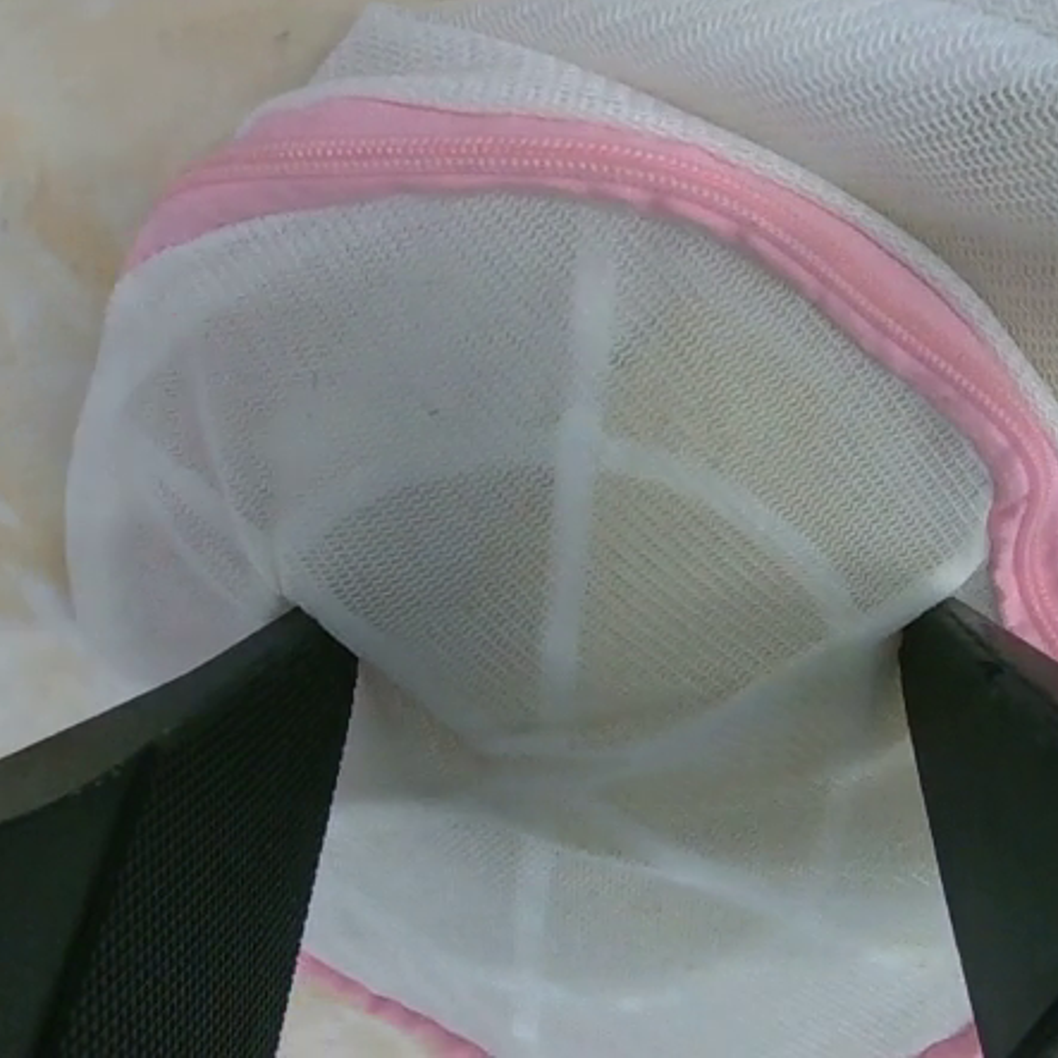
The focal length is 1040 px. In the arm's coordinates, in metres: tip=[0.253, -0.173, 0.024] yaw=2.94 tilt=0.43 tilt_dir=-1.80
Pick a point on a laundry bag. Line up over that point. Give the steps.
Laundry bag: pixel (1023, 268)
Spot straight below the gripper: (628, 618)
Offset right in the picture: about 0.045 m
Offset up in the picture: about 0.054 m
Picture right, in the arm's axes = (cos(yaw), sin(yaw)) = (cos(2.94), sin(2.94)) = (-0.980, 0.200)
Picture up, in the arm's axes = (-sin(yaw), cos(yaw)) = (-0.200, -0.980)
Move = offset right * picture right + offset up * picture up = 0.045 * (-0.980, 0.200) + 0.054 * (-0.200, -0.980) = (-0.055, -0.044) m
Goal = tip + move = (0.253, -0.173) + (-0.055, -0.044) = (0.198, -0.217) m
Length of the move = sqrt((-0.055)^2 + (-0.044)^2) = 0.070 m
Lined up to begin with (within 0.02 m)? 0.070 >= 0.02, so no
